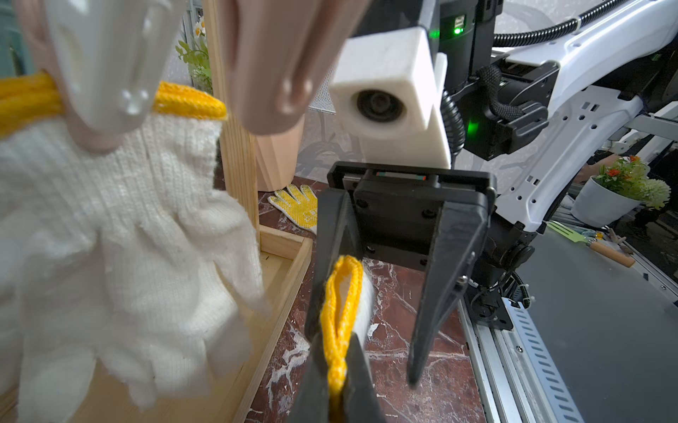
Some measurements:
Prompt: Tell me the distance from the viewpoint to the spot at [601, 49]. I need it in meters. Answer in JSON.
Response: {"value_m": 0.227}

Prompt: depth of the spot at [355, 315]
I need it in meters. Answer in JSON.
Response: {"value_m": 0.097}

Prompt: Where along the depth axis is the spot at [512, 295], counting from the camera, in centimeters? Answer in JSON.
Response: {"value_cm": 47.2}

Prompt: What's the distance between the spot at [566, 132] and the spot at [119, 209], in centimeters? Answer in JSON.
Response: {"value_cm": 47.9}

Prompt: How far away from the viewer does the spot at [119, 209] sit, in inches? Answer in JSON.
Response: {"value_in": 3.8}

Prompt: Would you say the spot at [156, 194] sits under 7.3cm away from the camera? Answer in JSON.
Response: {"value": false}

